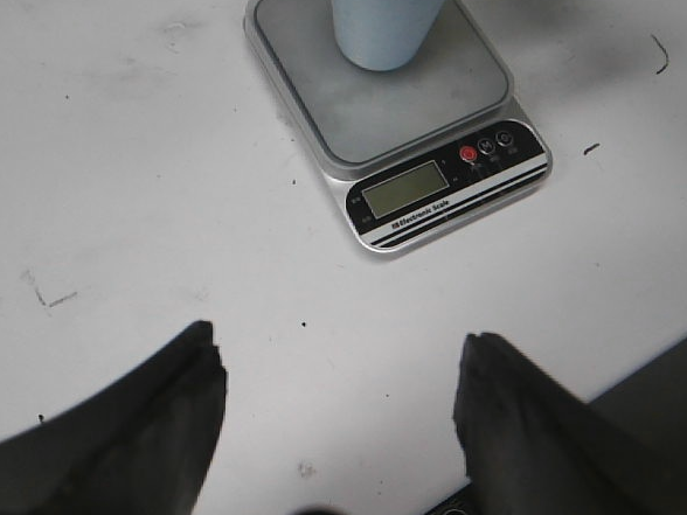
1. Measured from the camera, is the surface at <19, 454> farther than the surface at <217, 61>? Return JSON.
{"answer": false}
2. Depth-wise, which is further back, the surface at <96, 368> or the surface at <561, 11>? Return JSON.
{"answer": "surface at <561, 11>"}
3. How far is the surface at <101, 353> from where the picture was taken? I need it in cm. Return JSON.
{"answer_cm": 33.7}
4. Depth of the surface at <62, 90> from the viewer? I need it in cm. Return JSON.
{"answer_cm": 39.0}
